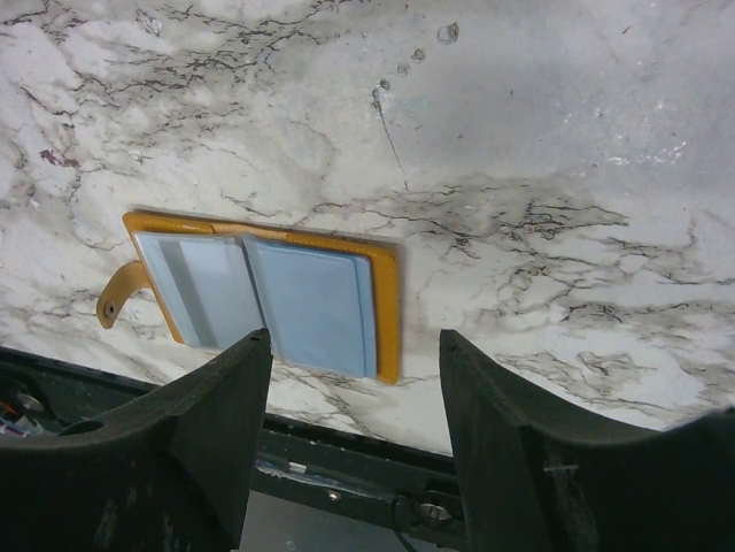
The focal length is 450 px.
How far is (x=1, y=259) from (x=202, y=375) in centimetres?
32.6

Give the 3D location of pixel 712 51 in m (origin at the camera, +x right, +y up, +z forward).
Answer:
(0.106, 0.071, 0.138)

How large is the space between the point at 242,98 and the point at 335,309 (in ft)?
0.375

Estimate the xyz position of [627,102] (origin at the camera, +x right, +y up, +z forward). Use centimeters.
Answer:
(8.8, 6.1, 15.3)

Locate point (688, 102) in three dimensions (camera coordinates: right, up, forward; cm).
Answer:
(10.6, 5.9, 14.8)

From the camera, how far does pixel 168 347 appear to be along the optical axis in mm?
340

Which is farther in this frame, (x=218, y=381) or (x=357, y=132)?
(x=357, y=132)

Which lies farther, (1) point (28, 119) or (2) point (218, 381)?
(1) point (28, 119)

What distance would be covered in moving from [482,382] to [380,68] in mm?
127

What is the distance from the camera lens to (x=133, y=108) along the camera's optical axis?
211mm

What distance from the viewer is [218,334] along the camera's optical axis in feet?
0.948

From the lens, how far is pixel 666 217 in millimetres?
174

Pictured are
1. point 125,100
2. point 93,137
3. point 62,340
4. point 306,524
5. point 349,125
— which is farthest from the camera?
point 306,524

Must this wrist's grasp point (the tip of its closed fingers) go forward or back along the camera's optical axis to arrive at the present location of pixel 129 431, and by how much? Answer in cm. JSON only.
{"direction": "back", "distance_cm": 8.0}

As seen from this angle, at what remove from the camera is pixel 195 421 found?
0.084 meters

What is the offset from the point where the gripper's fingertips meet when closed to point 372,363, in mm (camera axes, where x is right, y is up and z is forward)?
(7, -31, 118)

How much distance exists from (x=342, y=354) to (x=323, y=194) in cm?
10.2

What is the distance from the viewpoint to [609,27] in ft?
0.464

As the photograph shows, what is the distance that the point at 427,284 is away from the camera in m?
0.229

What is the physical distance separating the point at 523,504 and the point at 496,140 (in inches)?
5.56

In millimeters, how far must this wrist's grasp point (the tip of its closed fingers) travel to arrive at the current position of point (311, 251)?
86

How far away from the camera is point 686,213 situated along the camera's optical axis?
17.1 centimetres

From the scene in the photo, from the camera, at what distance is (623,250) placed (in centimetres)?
18.8

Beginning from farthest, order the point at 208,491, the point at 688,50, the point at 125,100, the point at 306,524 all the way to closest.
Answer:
the point at 306,524, the point at 125,100, the point at 688,50, the point at 208,491

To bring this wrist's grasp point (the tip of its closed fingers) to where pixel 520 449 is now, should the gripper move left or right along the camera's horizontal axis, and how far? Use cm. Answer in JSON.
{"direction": "right", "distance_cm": 2.8}

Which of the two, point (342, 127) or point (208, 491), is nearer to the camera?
point (208, 491)

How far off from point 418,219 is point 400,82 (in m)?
0.061
